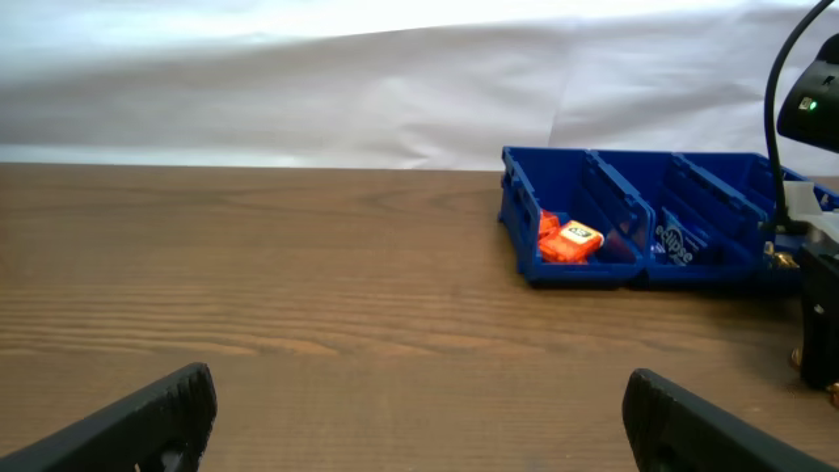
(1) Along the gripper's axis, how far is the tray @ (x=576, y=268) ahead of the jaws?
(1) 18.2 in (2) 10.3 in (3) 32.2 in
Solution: 2
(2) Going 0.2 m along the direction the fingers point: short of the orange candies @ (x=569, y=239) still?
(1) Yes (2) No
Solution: 1
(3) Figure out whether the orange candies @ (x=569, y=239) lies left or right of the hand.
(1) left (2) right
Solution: 2
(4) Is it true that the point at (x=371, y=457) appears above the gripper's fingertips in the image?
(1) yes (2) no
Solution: 2
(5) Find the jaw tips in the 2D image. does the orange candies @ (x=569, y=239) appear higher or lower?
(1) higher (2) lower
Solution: 1
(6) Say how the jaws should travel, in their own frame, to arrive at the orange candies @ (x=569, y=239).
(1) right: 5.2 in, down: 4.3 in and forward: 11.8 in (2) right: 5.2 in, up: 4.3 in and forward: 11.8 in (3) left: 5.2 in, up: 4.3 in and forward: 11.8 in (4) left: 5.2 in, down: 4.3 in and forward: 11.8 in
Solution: 1
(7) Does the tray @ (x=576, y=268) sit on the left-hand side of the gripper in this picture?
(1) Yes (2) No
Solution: 2
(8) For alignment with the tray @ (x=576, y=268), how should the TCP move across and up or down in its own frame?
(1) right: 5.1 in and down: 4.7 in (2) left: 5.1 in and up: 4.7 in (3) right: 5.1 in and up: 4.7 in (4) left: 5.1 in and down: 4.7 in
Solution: 1
